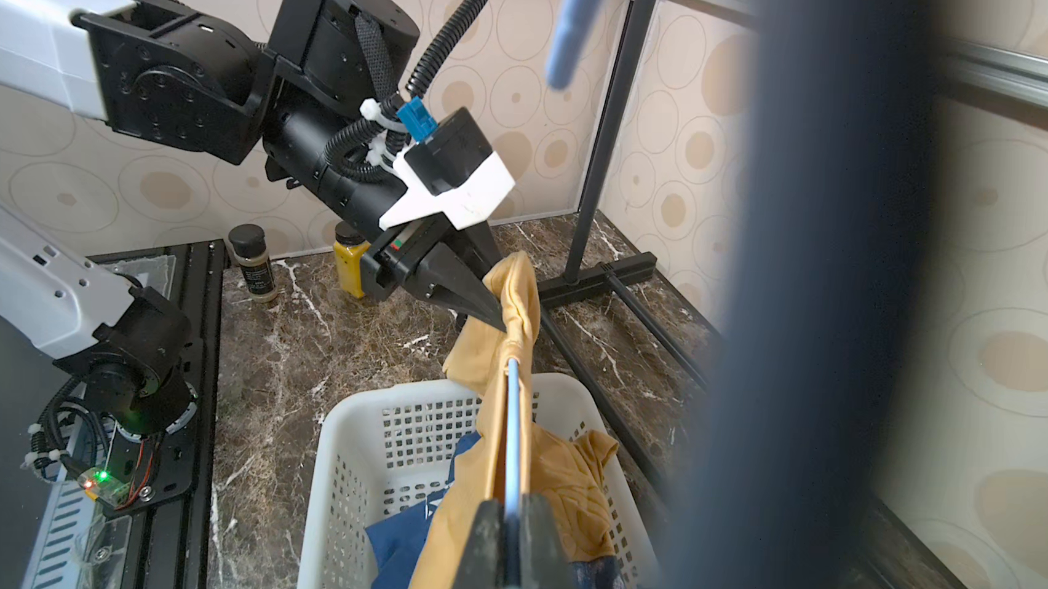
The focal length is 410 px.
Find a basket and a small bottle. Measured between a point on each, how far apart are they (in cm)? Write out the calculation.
Basket: at (393, 432), depth ~ 41.8 cm
Small bottle: at (250, 248), depth ~ 54.0 cm
Difference across the image ~ 29.0 cm
Depth difference = 54.0 - 41.8 = 12.2 cm
Total distance = sqrt(difference across the image**2 + depth difference**2) = sqrt(29.0**2 + 12.2**2) = 31.5 cm
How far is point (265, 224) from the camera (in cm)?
69.4
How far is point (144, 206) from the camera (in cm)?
60.3
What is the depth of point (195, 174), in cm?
60.6
